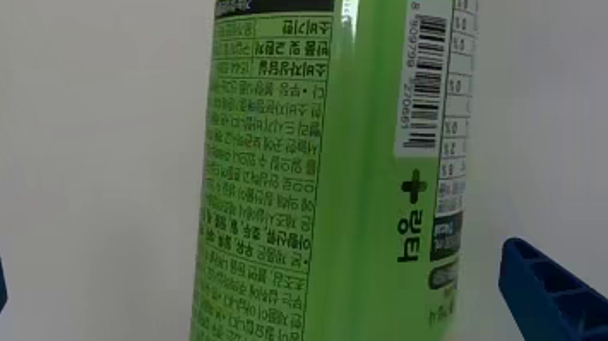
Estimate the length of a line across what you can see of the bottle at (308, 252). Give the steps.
True size ~ 6.0 cm
Edge pixels: (197, 244), (458, 264)
Size in the image = sqrt((458 - 197)**2 + (264 - 244)**2) = 262 px
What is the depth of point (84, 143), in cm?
24.9
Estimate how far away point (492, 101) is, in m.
0.183
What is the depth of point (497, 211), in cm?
18.1
